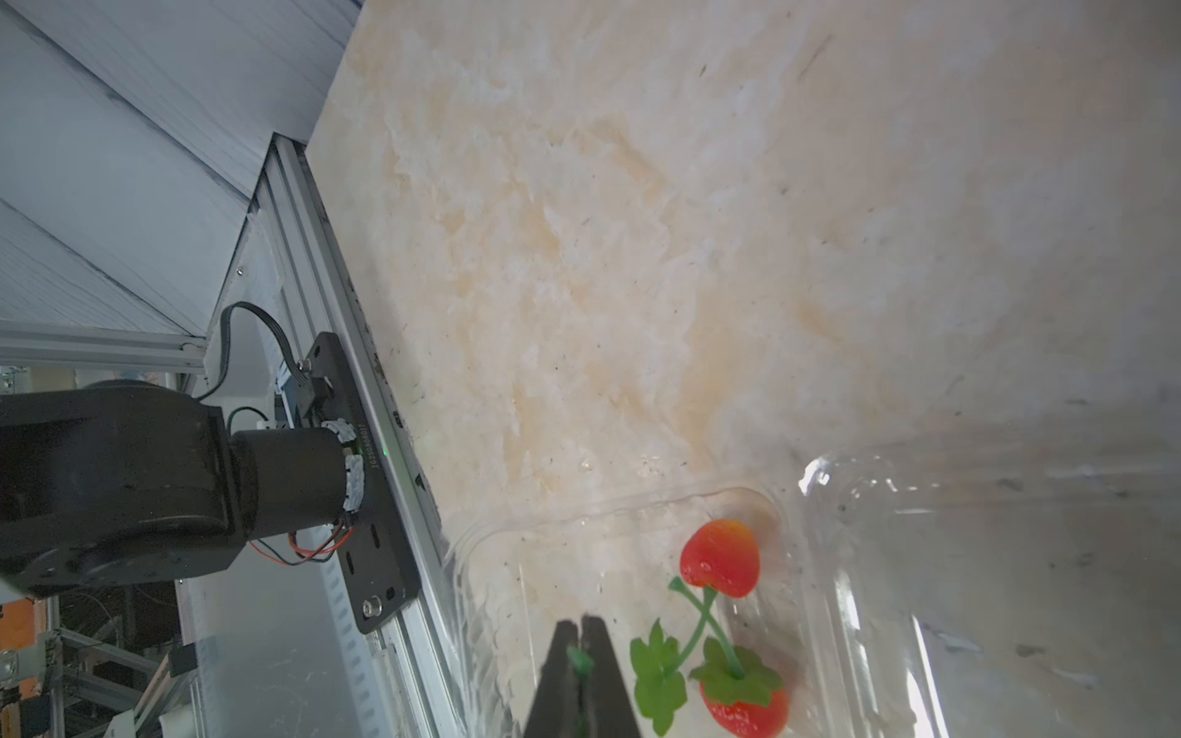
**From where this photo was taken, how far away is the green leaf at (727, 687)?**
13.3 cm

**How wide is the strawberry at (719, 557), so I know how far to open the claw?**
2.4 cm

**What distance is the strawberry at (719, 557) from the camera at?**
13.1 cm

